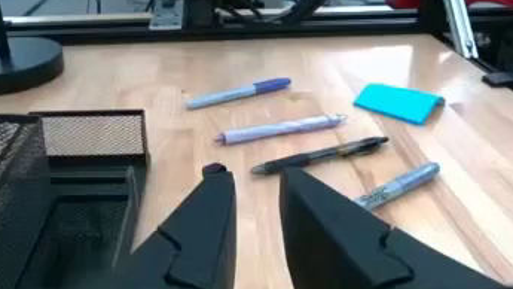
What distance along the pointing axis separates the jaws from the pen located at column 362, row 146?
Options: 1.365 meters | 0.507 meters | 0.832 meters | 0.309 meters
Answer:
0.309 meters
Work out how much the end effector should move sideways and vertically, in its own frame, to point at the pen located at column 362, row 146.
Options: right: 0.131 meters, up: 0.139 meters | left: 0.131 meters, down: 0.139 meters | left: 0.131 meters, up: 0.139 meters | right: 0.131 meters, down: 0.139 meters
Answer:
right: 0.131 meters, down: 0.139 meters
